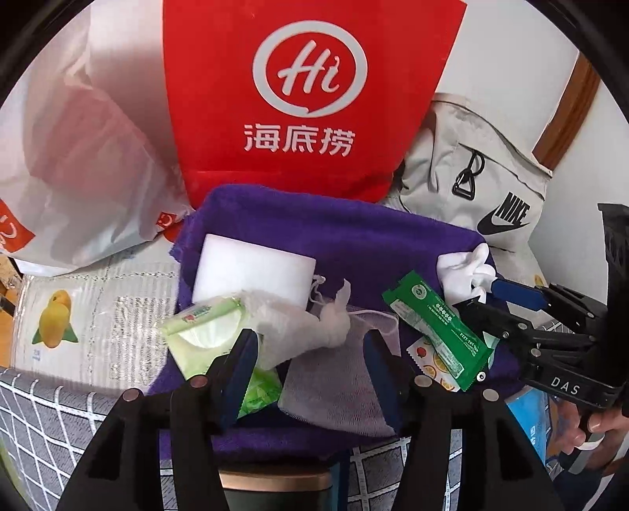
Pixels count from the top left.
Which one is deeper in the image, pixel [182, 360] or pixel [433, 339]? Pixel [433, 339].
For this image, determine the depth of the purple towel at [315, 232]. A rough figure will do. Roughly 24 centimetres.
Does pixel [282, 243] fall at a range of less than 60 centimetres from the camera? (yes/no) Yes.
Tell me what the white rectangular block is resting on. The white block is resting on the purple cloth.
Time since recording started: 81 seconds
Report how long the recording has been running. 81 seconds
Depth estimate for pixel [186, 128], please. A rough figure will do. Roughly 16 centimetres.
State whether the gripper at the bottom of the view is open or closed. It is open.
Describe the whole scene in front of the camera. Several small items, including a white block, a mesh pouch and green packets, sit on a purple cloth. Behind them are a red bag with white Chinese lettering, a white plastic bag and a pale Nike bag. Black gripper jaws reach in from the bottom, and another black gripper arm held by a hand comes in from the right.
